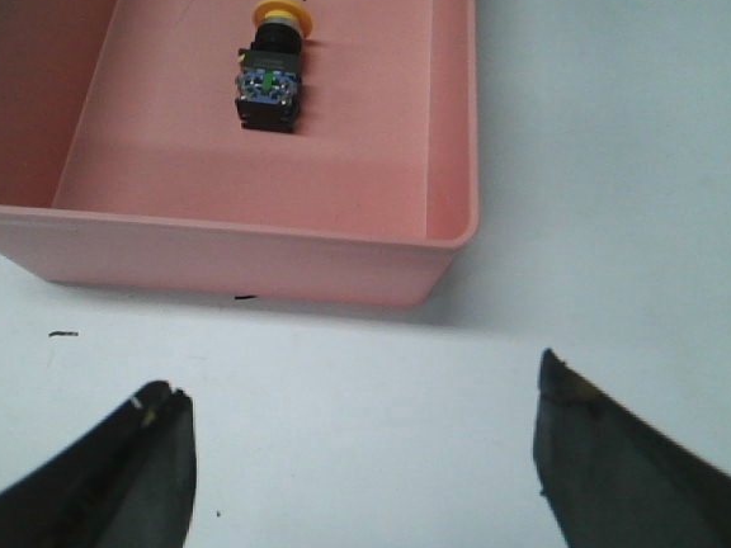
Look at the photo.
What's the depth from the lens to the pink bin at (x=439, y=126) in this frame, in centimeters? 36.0 cm.
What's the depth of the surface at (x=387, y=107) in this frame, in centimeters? 40.8 cm.
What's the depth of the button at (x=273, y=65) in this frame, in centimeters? 37.3 cm.
